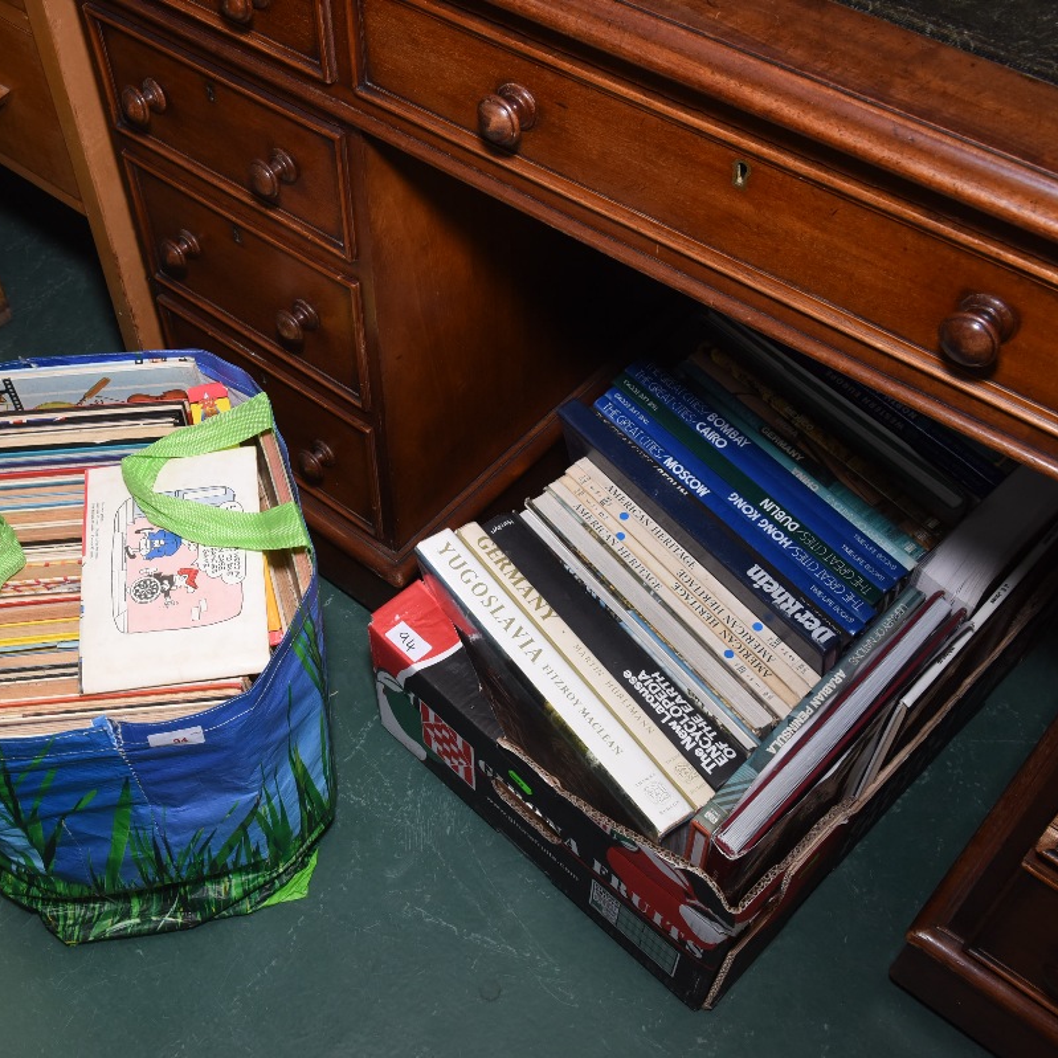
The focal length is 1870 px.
Q1. which is nearer, the spot at (510, 850) or the blue shopping bag
A1. blue shopping bag

Q2. The illustrated book page is less than 320 cm from camera, true? (yes/no)
A2. Yes.

Q3. How far is the blue book near (707, 536) to the spot at (399, 192) (cm)? Just the number.
A3. 37

Q4. Compute the depth of the spot at (709, 817) in camera coordinates. Report lengths in cm. Just the number.
A4. 136

Q5. What's the camera's distance to the blue book near (707, 536) (cm)? Just the number.
A5. 148

Q6. What distance is there between the illustrated book page near (170, 583) and the blue shopping bag near (125, 776) (cm)? Just the number.
A6. 15

Q7. What's the depth to the white book near (552, 681) (cm)? Just the number.
A7. 144

Q8. The white book near (552, 681) and the spot at (510, 850): distance (cm)? Just the number.
A8. 20

